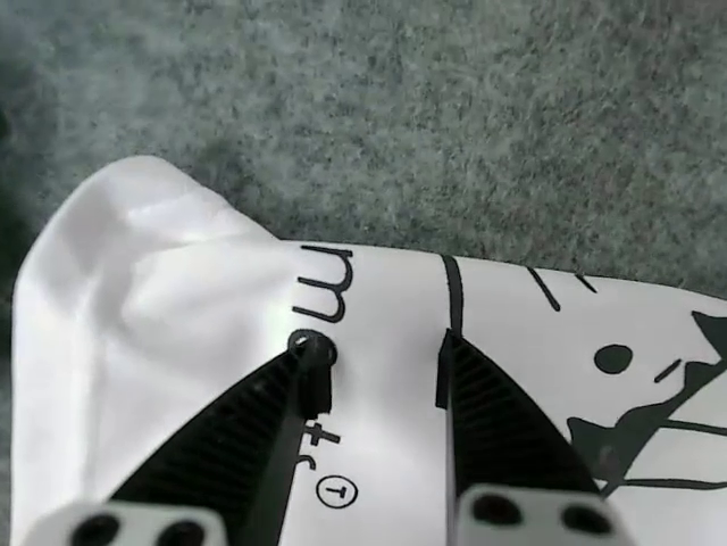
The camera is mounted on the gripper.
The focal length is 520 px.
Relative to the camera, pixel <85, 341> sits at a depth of 12.1 centimeters.
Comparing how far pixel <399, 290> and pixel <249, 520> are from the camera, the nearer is pixel <249, 520>.
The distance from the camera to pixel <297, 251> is 12.3 centimeters.
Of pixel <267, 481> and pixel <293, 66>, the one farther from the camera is pixel <293, 66>.
